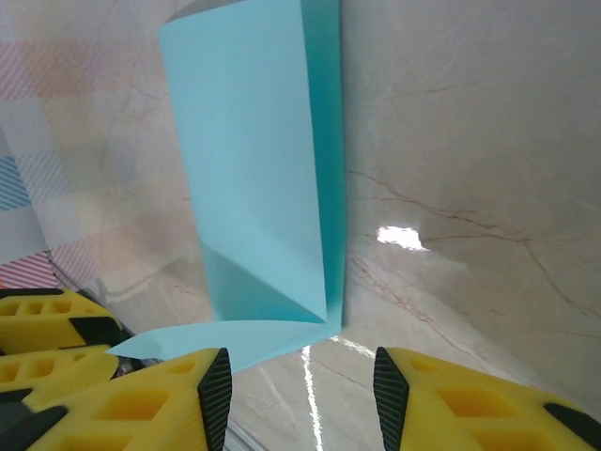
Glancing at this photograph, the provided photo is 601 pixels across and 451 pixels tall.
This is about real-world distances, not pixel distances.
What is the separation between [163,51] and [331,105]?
0.089 meters

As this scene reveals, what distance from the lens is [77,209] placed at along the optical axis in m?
0.377

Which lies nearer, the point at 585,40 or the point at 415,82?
the point at 585,40

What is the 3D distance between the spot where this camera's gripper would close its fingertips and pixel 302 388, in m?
0.085

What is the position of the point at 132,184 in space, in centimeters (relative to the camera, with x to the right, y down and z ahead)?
(-10.6, -2.7, 23.8)

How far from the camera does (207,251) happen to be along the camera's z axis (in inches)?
7.54

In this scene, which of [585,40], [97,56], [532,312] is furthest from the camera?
[97,56]

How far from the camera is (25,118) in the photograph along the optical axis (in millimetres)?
417

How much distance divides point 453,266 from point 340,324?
50 mm

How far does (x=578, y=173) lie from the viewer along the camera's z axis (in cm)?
6.9

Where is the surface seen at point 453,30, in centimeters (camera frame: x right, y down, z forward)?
(3.3, -4.1, 7.6)

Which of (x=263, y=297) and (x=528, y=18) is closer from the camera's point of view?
(x=528, y=18)

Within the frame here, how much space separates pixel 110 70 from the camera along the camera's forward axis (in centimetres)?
20.5

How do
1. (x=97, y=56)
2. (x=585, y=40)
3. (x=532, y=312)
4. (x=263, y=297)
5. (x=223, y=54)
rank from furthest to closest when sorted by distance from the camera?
1. (x=97, y=56)
2. (x=263, y=297)
3. (x=223, y=54)
4. (x=532, y=312)
5. (x=585, y=40)

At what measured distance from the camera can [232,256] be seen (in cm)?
17.6

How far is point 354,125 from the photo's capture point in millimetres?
101

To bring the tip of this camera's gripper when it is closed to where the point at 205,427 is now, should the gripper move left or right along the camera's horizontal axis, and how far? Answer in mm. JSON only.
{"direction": "left", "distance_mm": 19}

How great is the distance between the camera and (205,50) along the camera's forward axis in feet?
0.421

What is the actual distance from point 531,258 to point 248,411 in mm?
196

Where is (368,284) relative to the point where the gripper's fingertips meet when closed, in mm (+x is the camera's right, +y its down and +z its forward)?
(22, -17, 24)

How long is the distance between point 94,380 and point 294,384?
94 mm

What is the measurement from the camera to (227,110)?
0.132 metres

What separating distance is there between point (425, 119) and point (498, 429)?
64mm

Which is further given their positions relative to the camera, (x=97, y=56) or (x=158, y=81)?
(x=97, y=56)

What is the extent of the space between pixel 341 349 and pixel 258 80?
0.099 m

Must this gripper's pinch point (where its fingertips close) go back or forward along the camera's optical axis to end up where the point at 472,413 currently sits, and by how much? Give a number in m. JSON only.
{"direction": "back", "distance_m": 0.024}

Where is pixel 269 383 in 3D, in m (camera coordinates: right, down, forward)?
(-0.014, 0.082, 0.192)
